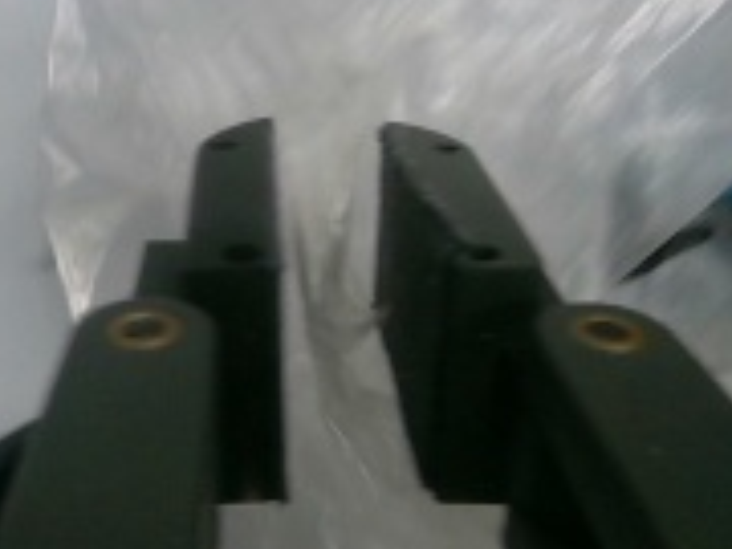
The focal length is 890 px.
### What distance is the surface at 681,396 from the camera at?
7.0 centimeters, roughly.

### Less than 3 centimeters between the lens and the surface at 87,542? True or false?
False

### I want to know how far the surface at 205,302 is from the camera.
Somewhere near 8.1 centimeters.

### what depth is the surface at 160,79 at
That's 13.0 centimeters.

### Estimate depth: the surface at 172,298.
Close to 8.0 centimeters.

### which is nearer, the surface at 400,274 or the surface at 185,91
It looks like the surface at 400,274 is nearer.

### distance the surface at 87,542 and the surface at 681,396
That's roughly 4.5 centimeters.

### Estimate the real-world distance between the surface at 185,91 and the surface at 205,302.
approx 5.9 centimeters

